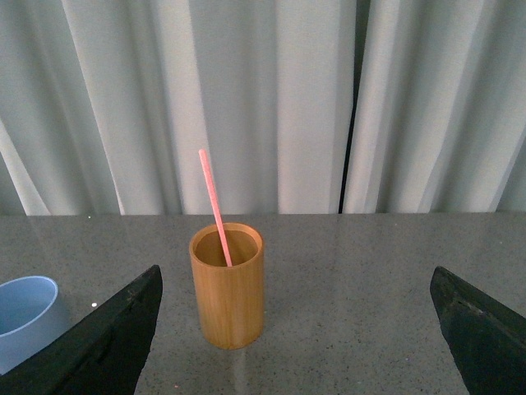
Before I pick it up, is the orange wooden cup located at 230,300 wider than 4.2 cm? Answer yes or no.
yes
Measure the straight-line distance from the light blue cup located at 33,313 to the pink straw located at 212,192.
23.4 cm
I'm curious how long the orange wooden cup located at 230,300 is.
About 14.7 cm.
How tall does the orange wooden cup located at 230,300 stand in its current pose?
It stands 12.8 cm high.
